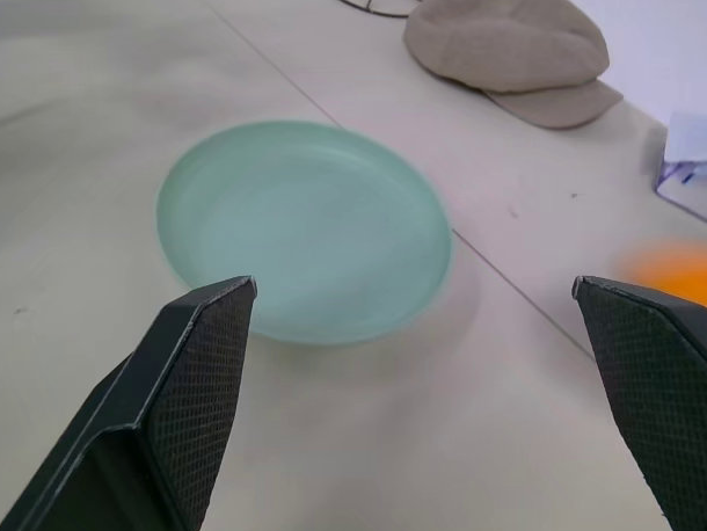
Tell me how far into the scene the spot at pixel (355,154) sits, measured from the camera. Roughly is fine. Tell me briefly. About 15 inches from the camera.
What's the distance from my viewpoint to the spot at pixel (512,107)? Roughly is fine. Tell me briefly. The depth is 20 inches.
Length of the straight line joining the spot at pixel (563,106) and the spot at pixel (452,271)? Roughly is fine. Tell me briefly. Somewhere around 12 inches.
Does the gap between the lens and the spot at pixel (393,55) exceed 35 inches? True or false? false
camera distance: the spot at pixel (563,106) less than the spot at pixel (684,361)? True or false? false
